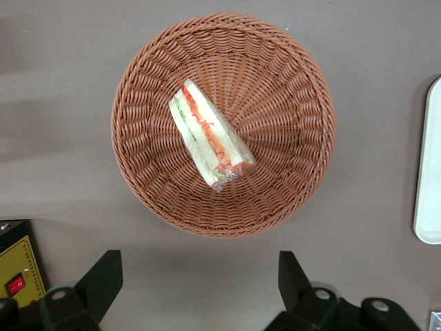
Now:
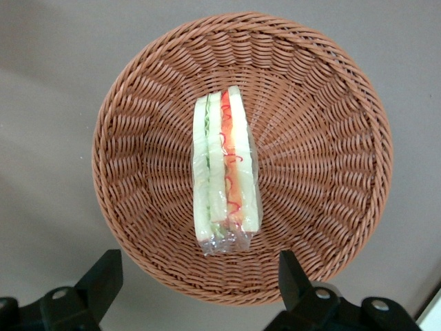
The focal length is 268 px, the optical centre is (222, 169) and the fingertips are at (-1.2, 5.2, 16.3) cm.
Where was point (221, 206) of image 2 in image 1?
[213, 158]
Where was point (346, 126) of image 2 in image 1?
[296, 83]
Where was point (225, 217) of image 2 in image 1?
[218, 163]
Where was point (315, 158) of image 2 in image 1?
[281, 112]
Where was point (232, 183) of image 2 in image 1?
[213, 141]
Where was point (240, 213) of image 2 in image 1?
[226, 156]
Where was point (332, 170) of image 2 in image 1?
[295, 119]
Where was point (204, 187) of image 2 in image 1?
[198, 153]
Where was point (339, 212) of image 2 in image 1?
[305, 151]
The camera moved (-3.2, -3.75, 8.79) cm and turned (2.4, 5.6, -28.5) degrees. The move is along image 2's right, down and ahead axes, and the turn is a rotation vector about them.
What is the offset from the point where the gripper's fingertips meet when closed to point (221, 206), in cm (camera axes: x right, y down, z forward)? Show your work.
In image 1: (213, 158)
Lens distortion: small
Without the rotation = (213, 158) rotated by (-2.4, -5.6, 28.5) degrees = (191, 159)
Parallax in y = 159 − 206 = -47 px
Pixels from centre = 159 − 169 = -10 px
Depth = (focal length × move down − pixels from centre × move ahead) / parallax = (268 × (-3.75) − (-10) × 8.79) / (-47) = (-1005 − (-87.9)) / (-47) = -917.1 / (-47) = 19.5 cm
Right of the camera = (x − centre x) × depth / focal length = (221 − 222) × 19.5 / 268 = -0.1 cm
Down from the camera = (y − centre y) × depth / focal length = (206 − 169) × 19.5 / 268 = 2.7 cm
Offset = (right, down, depth) − fingertips = (-0.1, 2.7, 19.5) − (-1.2, 5.2, 16.3) = (1.1, -2.5, 3.2) cm
Would the fingertips close on that exact spot? no
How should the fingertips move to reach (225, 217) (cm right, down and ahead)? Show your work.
In image 1: (218, 163)
Lens distortion: small
Without the rotation = (218, 163) rotated by (-2.4, -5.6, 28.5) degrees = (193, 166)
Parallax in y = 166 − 217 = -51 px
Pixels from centre = 166 − 169 = -3 px
Depth = (focal length × move down − pixels from centre × move ahead) / parallax = (268 × (-3.75) − (-3) × 8.79) / (-51) = (-1005 − (-26.37)) / (-51) = -978.63 / (-51) = 19.2 cm
Right of the camera = (x − centre x) × depth / focal length = (225 − 222) × 19.2 / 268 = 0.2 cm
Down from the camera = (y − centre y) × depth / focal length = (217 − 169) × 19.2 / 268 = 3.4 cm
Offset = (right, down, depth) − fingertips = (0.2, 3.4, 19.2) − (-1.2, 5.2, 16.3) = (1.4, -1.8, 2.9) cm
Would the fingertips close on that exact spot? no
